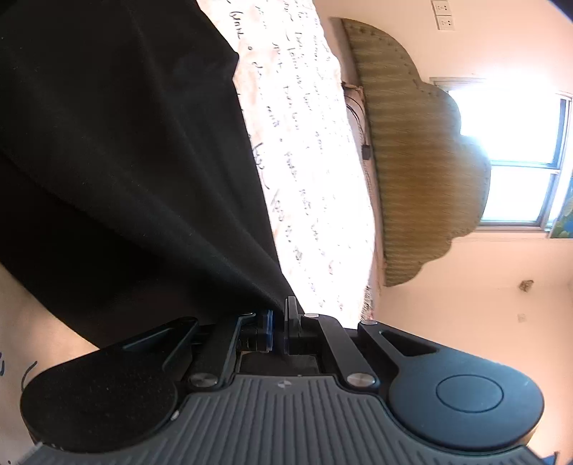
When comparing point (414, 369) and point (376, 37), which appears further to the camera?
point (376, 37)

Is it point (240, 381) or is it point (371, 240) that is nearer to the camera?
point (240, 381)

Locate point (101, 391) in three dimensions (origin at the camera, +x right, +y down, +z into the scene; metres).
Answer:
(-0.044, 0.037, 0.046)

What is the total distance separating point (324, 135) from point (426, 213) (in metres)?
1.503

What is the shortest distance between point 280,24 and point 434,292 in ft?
7.734

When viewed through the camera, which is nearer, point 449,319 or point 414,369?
point 414,369

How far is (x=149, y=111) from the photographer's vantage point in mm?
123

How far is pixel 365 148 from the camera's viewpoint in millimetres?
1150

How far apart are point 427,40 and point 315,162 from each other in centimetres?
122.7

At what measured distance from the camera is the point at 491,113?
1070mm

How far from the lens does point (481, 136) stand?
118.6 cm

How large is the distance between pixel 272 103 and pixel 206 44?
12.6 centimetres

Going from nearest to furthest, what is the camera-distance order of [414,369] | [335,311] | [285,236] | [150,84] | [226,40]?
[414,369]
[150,84]
[226,40]
[285,236]
[335,311]

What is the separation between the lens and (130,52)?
106 millimetres

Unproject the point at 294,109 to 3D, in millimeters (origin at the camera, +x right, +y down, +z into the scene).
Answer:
(17, -178, 337)

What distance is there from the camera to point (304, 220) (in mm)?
366

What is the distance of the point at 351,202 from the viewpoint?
2.128ft

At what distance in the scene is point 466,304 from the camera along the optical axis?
6.077 feet

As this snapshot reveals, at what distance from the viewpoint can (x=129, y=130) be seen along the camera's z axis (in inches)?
4.67

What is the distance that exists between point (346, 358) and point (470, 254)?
2.231 meters

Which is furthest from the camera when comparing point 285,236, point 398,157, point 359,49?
point 398,157

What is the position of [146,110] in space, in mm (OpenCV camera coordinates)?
(-75, -71, 122)

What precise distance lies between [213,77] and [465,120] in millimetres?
1600
